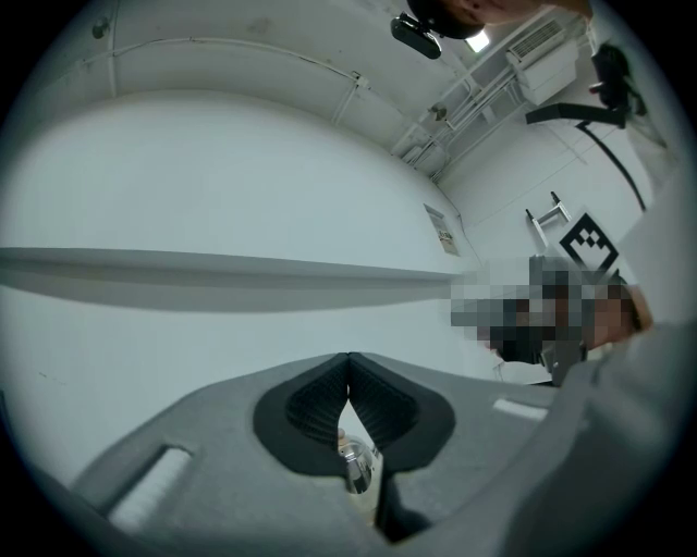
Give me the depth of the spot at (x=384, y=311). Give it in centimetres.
88 cm

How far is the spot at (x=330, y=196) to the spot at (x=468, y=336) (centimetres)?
160 cm

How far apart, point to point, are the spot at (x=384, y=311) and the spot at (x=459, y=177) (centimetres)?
236 cm

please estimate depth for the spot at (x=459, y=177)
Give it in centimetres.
190 cm

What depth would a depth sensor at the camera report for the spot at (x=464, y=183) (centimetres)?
184 cm

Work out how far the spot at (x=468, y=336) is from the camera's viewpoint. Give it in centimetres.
126 cm

